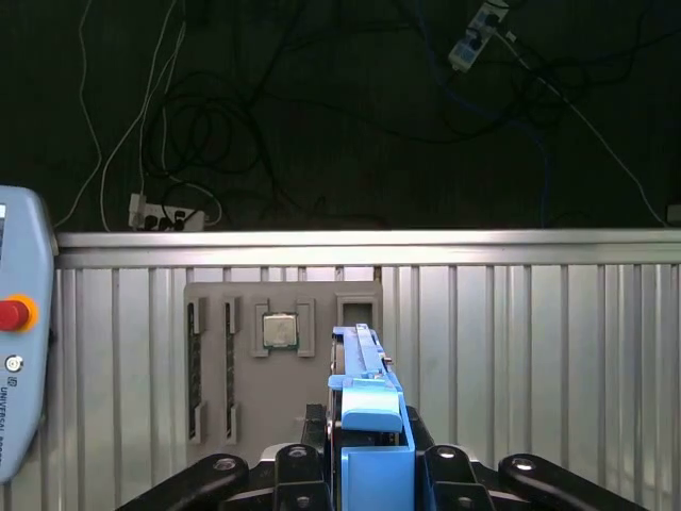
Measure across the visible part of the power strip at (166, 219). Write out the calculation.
Real span ~ 22.9 cm
Edge pixels: (129, 209), (203, 229)
Span in the image = sqrt((203 - 129)**2 + (229 - 209)**2) = 77 px
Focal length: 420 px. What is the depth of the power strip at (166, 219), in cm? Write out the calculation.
Depth = focal length * real span / span in the image = 420 * 22.9 / 77 = 124.9 cm
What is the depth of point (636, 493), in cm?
44.9
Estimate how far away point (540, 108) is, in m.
1.288
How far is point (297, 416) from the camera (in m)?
0.437
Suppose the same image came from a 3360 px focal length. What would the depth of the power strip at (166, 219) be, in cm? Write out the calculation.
Depth = focal length * real span / span in the image = 3360 * 22.9 / 77 = 999.3 cm
